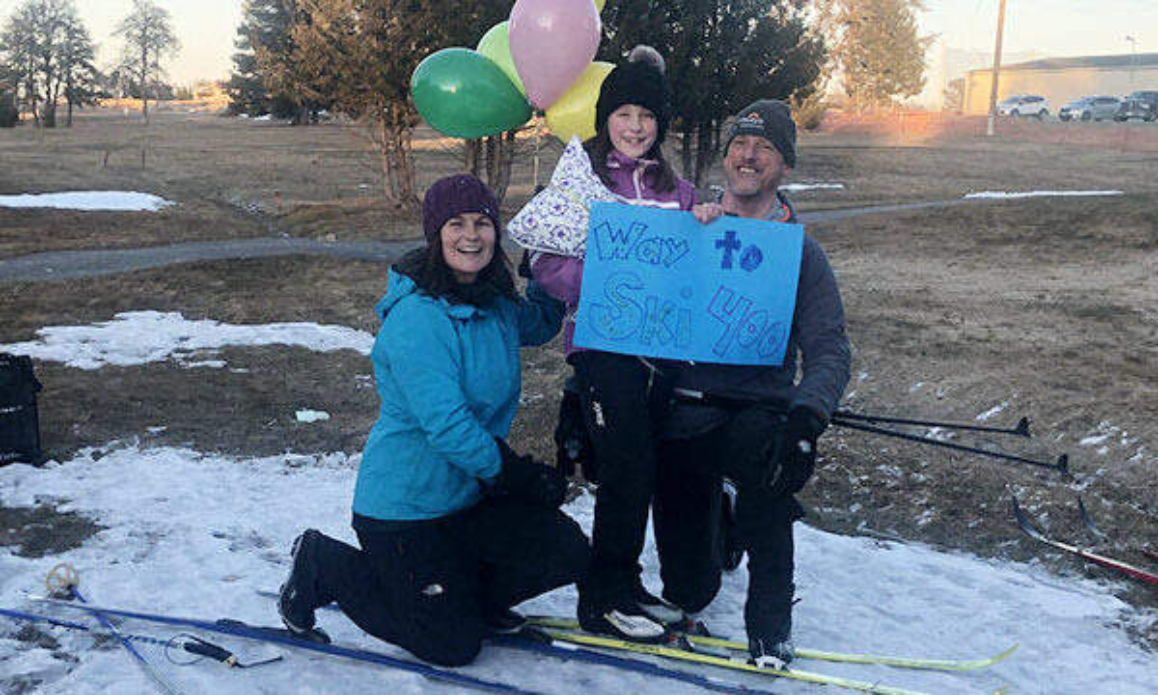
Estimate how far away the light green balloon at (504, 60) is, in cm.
448.8
